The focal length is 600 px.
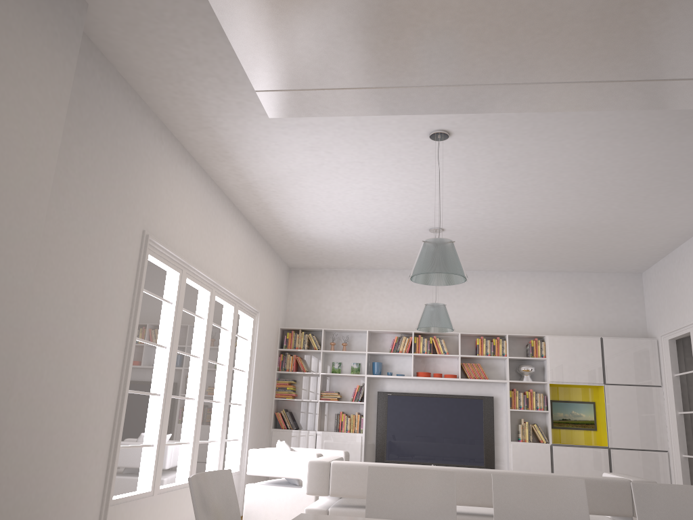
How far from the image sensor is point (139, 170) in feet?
15.3

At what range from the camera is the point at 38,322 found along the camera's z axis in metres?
3.49

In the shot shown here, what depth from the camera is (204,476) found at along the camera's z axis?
241cm

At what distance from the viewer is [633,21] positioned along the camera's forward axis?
327cm

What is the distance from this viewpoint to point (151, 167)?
4860mm

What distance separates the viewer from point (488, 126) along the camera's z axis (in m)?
4.85

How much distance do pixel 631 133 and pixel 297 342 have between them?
5.64 metres

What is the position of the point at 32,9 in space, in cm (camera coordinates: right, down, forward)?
(-164, -124, 313)

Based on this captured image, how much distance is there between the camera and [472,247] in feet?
26.5

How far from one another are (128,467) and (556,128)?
4.30m

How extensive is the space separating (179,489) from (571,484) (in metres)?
3.71

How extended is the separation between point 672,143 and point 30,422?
5116mm

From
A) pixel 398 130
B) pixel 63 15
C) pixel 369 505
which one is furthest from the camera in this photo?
pixel 398 130

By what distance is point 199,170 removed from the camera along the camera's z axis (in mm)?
5866

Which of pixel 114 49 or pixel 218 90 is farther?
pixel 218 90

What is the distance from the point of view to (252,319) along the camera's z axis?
773 centimetres

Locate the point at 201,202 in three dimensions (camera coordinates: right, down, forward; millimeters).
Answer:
(-1434, -441, 5926)

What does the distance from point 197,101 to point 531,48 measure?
2535mm

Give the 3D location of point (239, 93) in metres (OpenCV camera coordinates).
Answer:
(-0.81, -1.17, 4.55)

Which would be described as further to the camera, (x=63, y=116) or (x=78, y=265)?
(x=78, y=265)

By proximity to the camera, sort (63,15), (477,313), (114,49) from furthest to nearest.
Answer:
1. (477,313)
2. (114,49)
3. (63,15)

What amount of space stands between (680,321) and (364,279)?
4.38 m

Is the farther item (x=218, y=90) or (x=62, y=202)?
(x=218, y=90)
